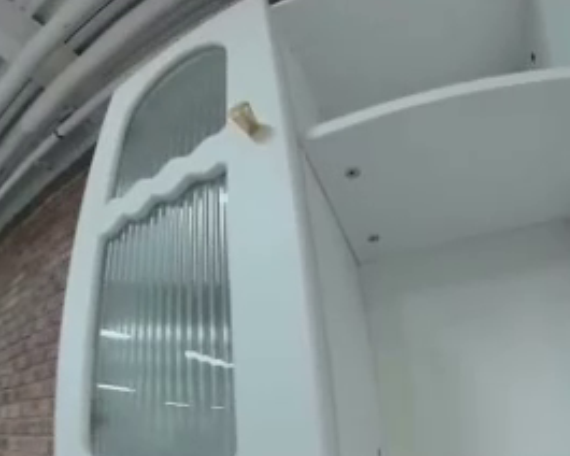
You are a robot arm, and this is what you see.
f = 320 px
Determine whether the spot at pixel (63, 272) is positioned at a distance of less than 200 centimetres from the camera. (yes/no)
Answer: Yes
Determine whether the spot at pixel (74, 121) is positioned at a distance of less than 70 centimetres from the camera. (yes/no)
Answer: No
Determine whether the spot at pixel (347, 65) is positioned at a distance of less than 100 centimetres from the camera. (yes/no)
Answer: Yes
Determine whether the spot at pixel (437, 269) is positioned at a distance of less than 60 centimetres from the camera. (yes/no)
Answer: Yes
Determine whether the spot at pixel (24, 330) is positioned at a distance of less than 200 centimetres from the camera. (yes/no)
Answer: Yes
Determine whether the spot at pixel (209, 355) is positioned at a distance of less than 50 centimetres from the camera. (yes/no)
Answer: Yes
